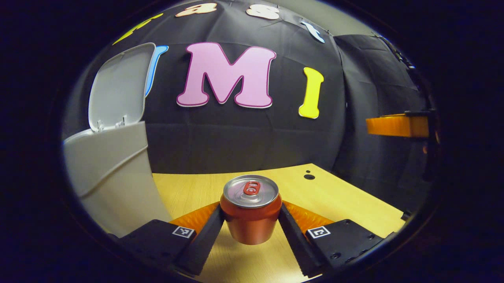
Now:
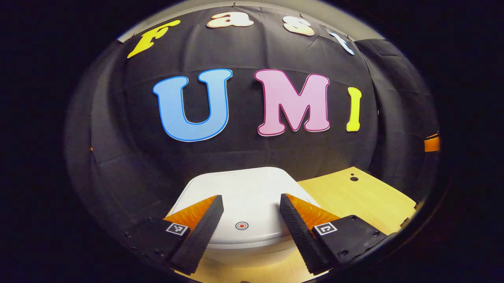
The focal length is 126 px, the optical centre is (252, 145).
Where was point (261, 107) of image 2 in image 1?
[184, 76]
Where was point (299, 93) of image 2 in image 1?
[231, 63]
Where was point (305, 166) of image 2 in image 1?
[242, 152]
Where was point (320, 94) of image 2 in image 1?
[261, 66]
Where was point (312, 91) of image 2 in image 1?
[250, 62]
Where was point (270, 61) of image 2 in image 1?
[209, 36]
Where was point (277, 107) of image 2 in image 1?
[202, 75]
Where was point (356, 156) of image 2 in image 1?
[315, 151]
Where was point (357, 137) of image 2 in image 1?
[315, 127]
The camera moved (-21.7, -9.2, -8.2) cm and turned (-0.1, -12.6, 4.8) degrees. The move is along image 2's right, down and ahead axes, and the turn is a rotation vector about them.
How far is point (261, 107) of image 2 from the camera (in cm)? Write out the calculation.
In image 1: (184, 76)
Lens distortion: too large to triangulate
Depth by eye ≈ 47.2 cm
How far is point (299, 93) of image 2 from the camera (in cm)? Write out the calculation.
In image 1: (231, 63)
Lens distortion: too large to triangulate
Depth by eye ≈ 46.2 cm
